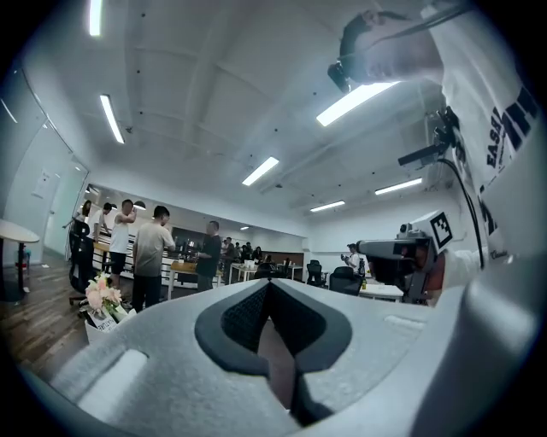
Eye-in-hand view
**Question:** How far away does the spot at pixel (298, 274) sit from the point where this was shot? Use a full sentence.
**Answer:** From the lens, the spot at pixel (298, 274) is about 599.5 centimeters away.

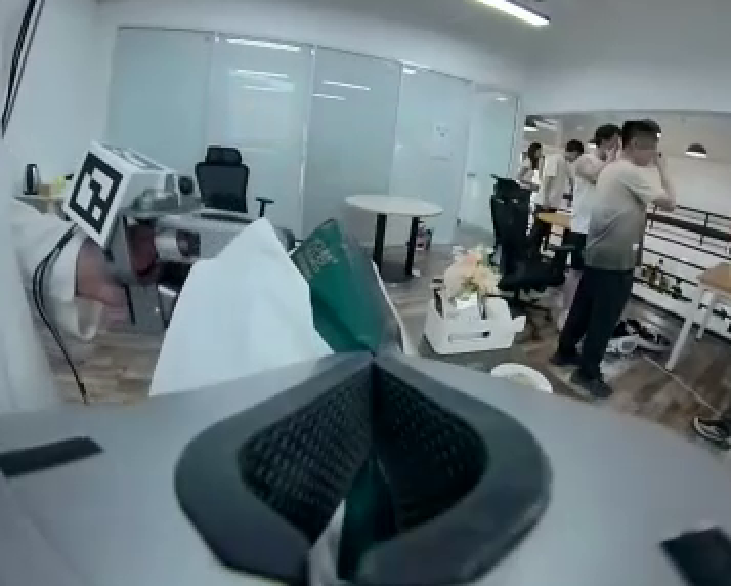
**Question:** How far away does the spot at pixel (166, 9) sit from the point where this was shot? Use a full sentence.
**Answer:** From the lens, the spot at pixel (166, 9) is about 209.1 centimeters away.

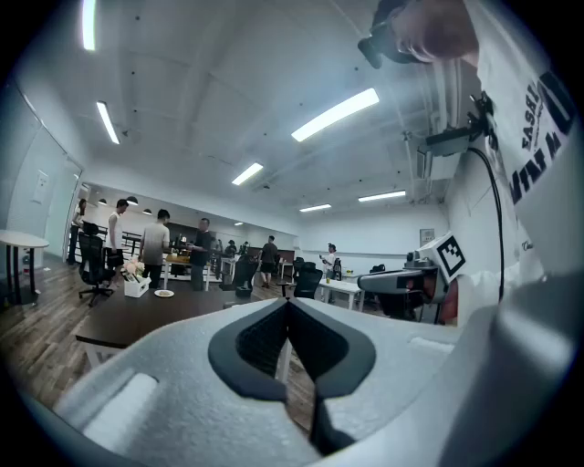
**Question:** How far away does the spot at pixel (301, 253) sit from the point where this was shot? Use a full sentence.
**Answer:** From the lens, the spot at pixel (301, 253) is about 657.9 centimeters away.

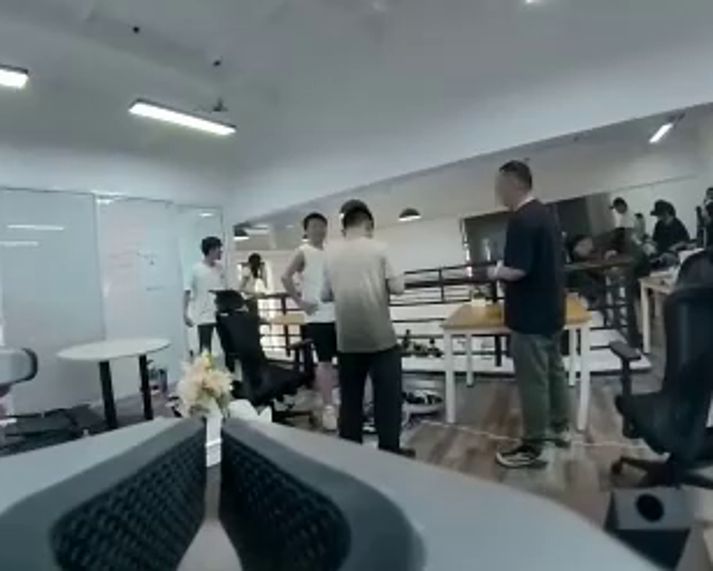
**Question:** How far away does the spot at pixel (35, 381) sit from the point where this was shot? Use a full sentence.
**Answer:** From the lens, the spot at pixel (35, 381) is about 242.7 centimeters away.

